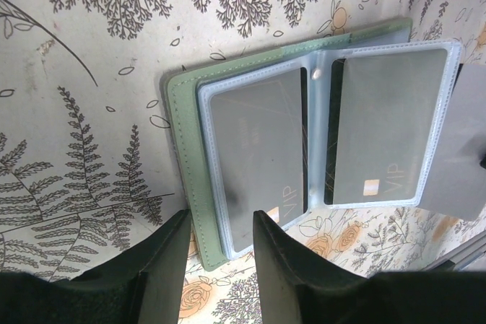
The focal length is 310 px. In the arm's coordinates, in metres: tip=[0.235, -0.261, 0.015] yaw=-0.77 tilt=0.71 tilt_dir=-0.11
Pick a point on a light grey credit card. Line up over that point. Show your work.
Light grey credit card: pixel (259, 111)
Spot straight below the gripper: (220, 214)
Gap right in the picture ≈ 0.020 m
Gap up in the picture ≈ 0.047 m
Picture right, in the arm's axes = (cos(yaw), sin(yaw)) = (cos(-0.77), sin(-0.77)) = (0.718, -0.696)
Picture up, in the arm's axes = (-sin(yaw), cos(yaw)) = (0.696, 0.718)
Move = gap right × picture right + gap up × picture up = 0.020 × (0.718, -0.696) + 0.047 × (0.696, 0.718) = (0.047, 0.020) m
Goal = tip + move = (0.235, -0.261) + (0.047, 0.020) = (0.282, -0.241) m
Length of the move = √(0.047² + 0.020²) = 0.051 m
Lined up already (within 0.02 m)? 0.051 ≥ 0.02, so no
